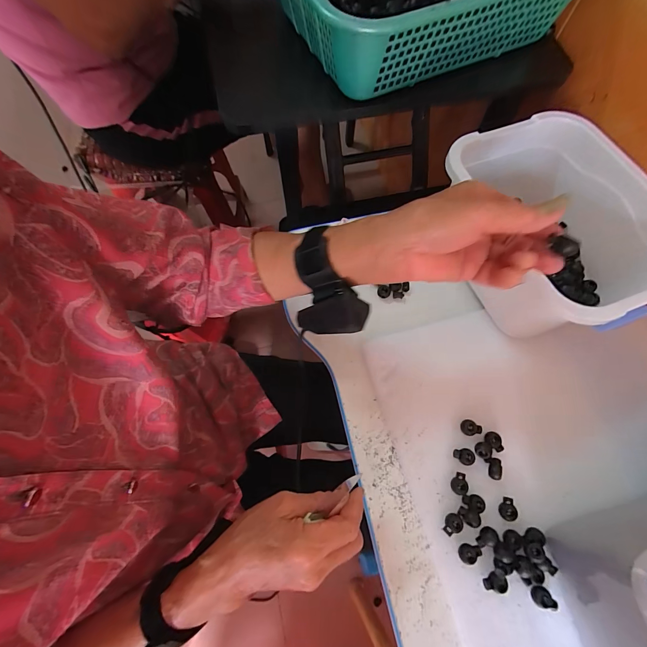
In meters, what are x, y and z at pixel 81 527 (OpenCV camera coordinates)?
(-0.187, 0.157, 0.239)

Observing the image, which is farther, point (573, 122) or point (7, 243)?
point (573, 122)

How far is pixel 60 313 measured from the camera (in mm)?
221

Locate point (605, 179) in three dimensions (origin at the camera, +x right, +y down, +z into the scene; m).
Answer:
(0.335, -0.171, 0.369)

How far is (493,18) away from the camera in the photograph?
36.2 cm

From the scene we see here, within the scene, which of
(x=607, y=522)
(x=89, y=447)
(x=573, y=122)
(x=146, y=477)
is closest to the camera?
(x=89, y=447)

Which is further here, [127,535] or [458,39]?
[458,39]

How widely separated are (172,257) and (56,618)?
28.5cm

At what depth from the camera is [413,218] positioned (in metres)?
0.229

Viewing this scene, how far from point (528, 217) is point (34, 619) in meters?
0.441

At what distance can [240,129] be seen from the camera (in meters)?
0.697

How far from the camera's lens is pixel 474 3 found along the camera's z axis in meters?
0.330

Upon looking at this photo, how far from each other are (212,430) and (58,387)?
20.9 cm

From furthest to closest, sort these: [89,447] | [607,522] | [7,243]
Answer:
1. [607,522]
2. [89,447]
3. [7,243]

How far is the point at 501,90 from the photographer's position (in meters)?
0.436

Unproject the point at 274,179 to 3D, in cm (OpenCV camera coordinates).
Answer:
(-23.7, -69.6, 149.5)

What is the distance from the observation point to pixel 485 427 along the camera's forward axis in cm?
35.7

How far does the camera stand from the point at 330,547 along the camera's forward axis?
24.7 centimetres

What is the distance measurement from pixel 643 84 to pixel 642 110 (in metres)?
0.029

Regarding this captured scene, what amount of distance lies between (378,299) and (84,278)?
321mm

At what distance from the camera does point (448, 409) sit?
365 mm

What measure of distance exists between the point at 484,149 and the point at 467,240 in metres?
0.236
